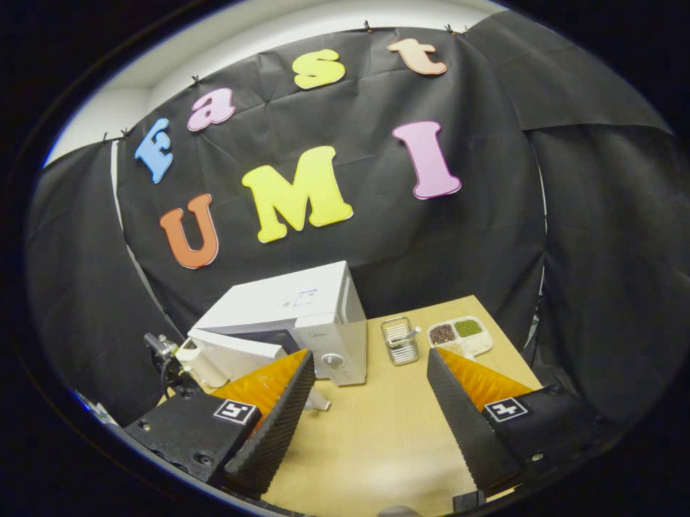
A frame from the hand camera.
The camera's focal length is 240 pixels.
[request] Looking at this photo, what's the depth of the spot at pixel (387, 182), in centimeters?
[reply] ~73.8cm
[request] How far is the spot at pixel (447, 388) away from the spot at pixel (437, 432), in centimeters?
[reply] ~37.3cm
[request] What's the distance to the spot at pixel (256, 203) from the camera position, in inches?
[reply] ~31.4in
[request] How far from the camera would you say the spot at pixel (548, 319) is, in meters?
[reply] ~0.686m
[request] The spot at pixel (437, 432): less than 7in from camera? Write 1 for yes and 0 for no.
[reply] 0
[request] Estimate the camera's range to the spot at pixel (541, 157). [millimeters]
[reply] ~538mm
